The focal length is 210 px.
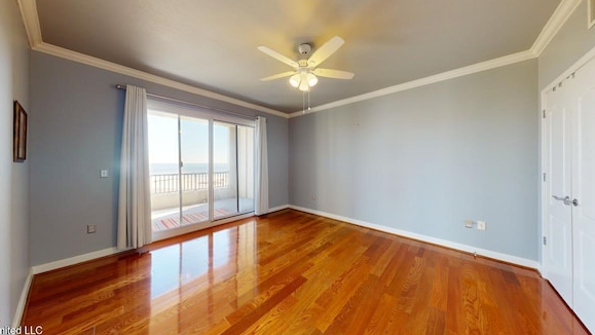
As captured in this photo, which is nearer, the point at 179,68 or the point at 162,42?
the point at 162,42

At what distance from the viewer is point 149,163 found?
2.99 m

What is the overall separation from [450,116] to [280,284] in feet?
10.5

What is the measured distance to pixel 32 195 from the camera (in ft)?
7.29

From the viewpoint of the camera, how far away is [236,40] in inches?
85.7

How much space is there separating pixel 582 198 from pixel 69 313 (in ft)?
14.0

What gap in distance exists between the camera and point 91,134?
2585 millimetres

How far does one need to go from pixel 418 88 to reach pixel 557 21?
4.84ft

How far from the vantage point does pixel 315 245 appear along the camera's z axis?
3.17 meters

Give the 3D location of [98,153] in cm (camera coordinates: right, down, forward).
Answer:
(-257, -18, 264)

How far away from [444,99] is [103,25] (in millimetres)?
4179

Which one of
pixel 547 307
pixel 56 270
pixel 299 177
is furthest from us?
pixel 299 177

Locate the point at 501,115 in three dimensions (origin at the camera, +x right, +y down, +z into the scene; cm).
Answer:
(259, -66, 266)

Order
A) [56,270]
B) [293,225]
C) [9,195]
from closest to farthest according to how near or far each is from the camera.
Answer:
[9,195] < [56,270] < [293,225]

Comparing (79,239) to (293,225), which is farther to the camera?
(293,225)

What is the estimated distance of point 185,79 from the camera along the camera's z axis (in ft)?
10.5

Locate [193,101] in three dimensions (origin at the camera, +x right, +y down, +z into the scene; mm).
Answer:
(-1812, -1166, 3575)

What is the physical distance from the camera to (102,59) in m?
2.55

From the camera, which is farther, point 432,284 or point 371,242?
point 371,242

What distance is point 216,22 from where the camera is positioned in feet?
6.18

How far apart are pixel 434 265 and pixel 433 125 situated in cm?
197

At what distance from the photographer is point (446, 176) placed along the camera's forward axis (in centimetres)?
310

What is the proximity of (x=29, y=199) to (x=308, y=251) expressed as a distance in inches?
127
